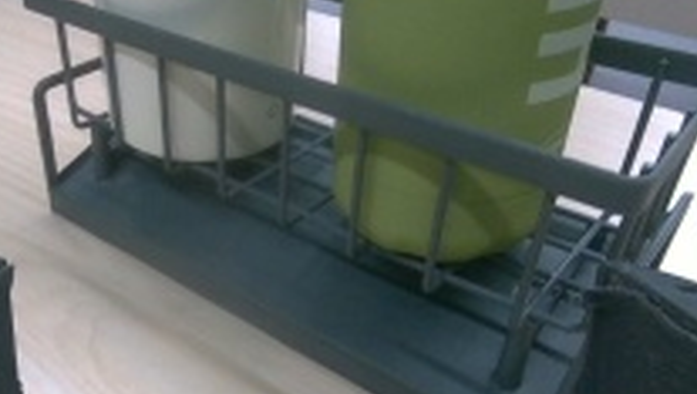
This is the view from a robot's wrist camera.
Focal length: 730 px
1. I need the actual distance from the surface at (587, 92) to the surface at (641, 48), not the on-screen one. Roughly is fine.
9 inches
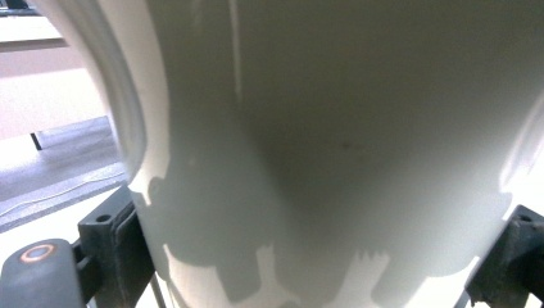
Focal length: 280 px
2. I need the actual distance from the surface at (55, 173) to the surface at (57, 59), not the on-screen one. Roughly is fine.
27 inches
